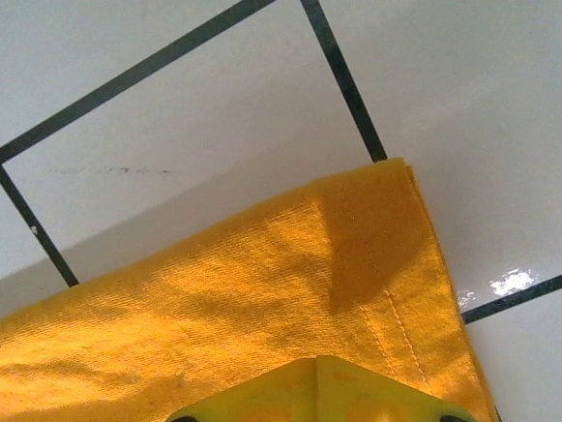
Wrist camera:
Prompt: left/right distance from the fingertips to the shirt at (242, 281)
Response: 0.8 in left

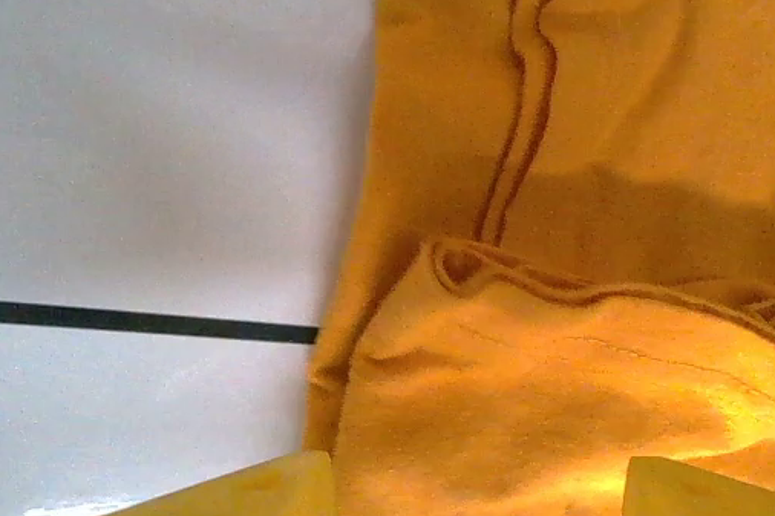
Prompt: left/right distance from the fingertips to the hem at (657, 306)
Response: 1.4 in right

